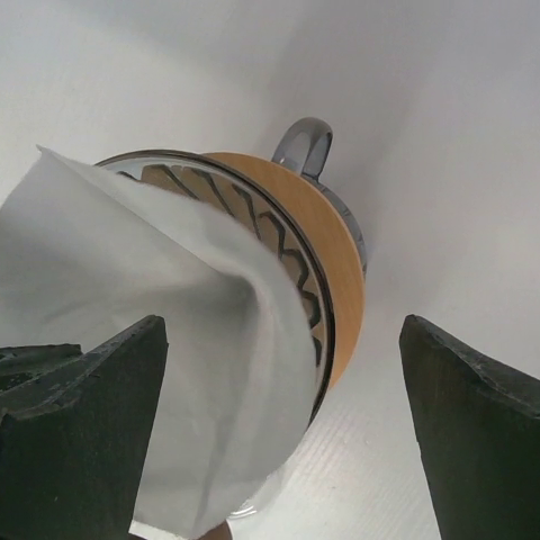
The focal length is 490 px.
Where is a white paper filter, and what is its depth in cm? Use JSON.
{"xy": [100, 252], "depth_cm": 15.1}
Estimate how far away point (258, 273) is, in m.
0.142
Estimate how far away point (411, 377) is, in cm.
13.8
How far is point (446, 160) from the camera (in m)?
0.282
